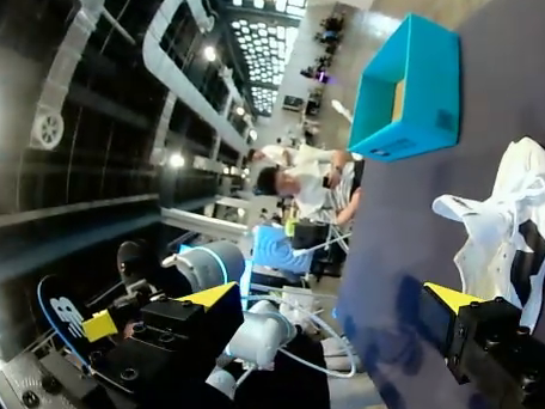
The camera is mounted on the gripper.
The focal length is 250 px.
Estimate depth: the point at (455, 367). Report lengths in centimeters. About 5.6 centimetres from the camera.
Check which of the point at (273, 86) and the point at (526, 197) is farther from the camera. The point at (273, 86).
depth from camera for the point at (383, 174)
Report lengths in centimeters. Approximately 76.6 centimetres.
